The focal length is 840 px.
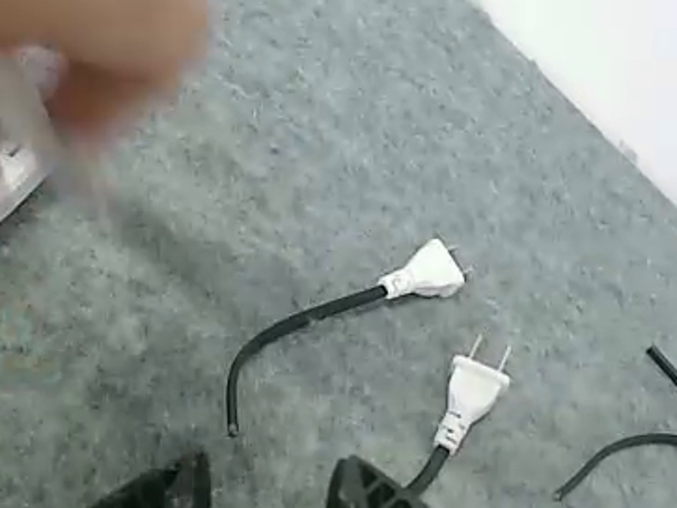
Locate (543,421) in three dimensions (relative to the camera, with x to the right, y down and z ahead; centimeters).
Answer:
(8.7, 7.1, 35.9)

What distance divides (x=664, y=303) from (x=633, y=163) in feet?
0.315

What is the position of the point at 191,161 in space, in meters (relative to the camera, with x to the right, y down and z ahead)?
(-0.059, -0.037, 0.340)

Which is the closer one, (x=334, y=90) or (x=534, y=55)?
(x=334, y=90)

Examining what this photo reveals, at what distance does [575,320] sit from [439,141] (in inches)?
4.25

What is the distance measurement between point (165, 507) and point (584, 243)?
0.357 metres

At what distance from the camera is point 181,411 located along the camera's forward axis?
10.99 inches

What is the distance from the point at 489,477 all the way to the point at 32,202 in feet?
0.662

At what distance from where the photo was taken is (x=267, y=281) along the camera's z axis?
0.326 meters

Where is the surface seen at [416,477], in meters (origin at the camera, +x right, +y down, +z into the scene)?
(0.029, 0.083, 0.311)

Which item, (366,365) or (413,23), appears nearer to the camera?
(366,365)

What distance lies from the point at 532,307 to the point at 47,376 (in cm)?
22.4

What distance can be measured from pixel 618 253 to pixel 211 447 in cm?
25.6

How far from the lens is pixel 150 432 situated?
0.270m

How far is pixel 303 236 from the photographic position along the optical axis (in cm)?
34.6

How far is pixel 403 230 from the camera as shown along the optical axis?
37.7cm

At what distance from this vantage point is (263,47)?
39.6cm

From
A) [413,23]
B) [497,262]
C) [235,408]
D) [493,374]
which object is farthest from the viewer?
[413,23]

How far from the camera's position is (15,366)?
0.262m

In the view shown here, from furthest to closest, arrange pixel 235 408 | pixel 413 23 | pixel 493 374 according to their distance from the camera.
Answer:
1. pixel 413 23
2. pixel 493 374
3. pixel 235 408

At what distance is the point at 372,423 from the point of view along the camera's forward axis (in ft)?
1.030

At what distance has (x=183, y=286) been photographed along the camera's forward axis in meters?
0.306

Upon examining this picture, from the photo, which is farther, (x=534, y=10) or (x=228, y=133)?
(x=534, y=10)
